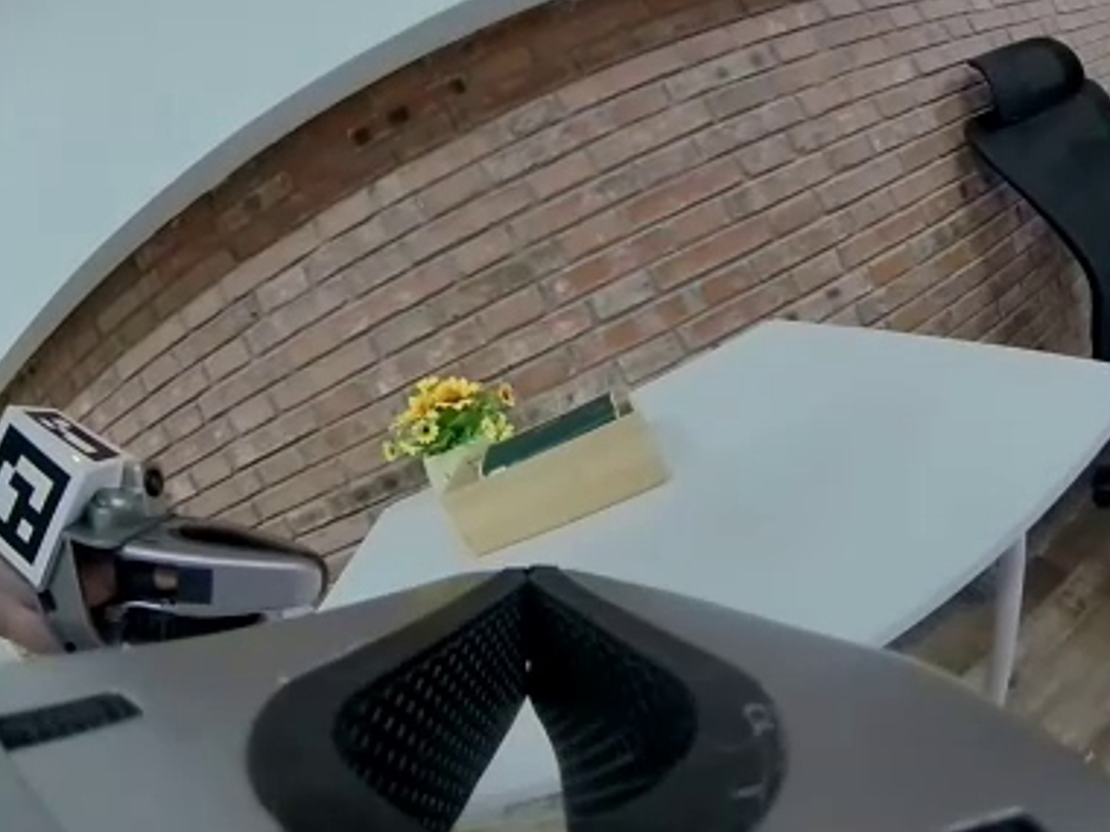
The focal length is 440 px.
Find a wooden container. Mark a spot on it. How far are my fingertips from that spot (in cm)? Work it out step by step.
Where the fingertips would meet: at (507, 574), depth ≈ 10.7 cm
Wooden container: at (538, 480), depth ≈ 43.5 cm
Forward = object depth − fingertip depth = 43.5 − 10.7 = 32.8 cm
Right of the fingertips ≈ 1.1 cm
Down from the fingertips ≈ 6.1 cm
Total distance = √(forward² + right² + down²) = √(32.8² + 1.1² + 6.1²) = 33.4 cm
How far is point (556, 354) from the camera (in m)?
0.764
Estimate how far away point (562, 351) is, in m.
0.763
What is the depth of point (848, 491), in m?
0.280
